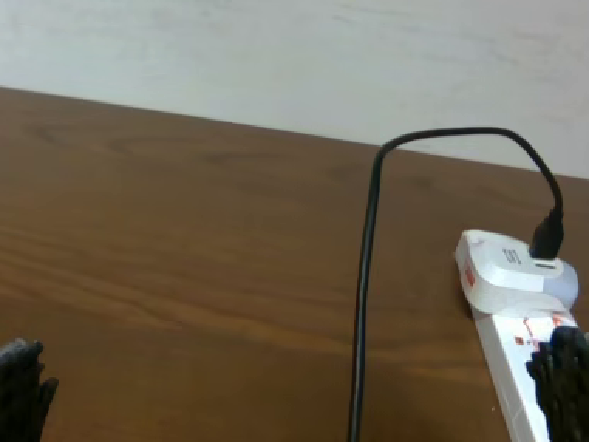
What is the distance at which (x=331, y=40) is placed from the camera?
22.11 inches

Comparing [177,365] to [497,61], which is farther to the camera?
[497,61]

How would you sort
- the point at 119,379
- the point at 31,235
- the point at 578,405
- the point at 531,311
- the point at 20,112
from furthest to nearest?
the point at 20,112, the point at 31,235, the point at 531,311, the point at 119,379, the point at 578,405

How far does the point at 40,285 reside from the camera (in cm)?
35.0

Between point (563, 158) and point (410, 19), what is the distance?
0.843 feet

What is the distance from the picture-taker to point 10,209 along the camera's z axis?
1.380 feet

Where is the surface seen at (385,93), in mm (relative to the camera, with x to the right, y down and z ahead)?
(107, -151, 591)

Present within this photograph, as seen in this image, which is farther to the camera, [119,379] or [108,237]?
[108,237]

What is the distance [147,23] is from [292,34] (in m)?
0.17

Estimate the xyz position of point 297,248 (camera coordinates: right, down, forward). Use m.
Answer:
(0.002, 0.022, 0.420)

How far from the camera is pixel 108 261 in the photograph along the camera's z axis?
37.9 centimetres

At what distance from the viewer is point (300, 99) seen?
1.974 feet

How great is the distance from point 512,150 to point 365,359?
1.316 feet

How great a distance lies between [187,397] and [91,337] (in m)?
0.08

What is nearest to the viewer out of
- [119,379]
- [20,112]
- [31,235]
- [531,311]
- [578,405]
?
[578,405]

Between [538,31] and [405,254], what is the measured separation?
1.023ft

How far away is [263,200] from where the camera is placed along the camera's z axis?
1.572 ft

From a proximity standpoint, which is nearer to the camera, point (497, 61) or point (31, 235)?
point (31, 235)

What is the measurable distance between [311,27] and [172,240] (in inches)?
11.80

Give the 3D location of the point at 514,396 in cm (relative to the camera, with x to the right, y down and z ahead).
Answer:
(12.6, 10.0, 29.5)

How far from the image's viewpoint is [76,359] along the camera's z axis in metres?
0.30

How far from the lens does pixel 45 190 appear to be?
452mm

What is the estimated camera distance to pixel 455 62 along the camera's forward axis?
1.855ft
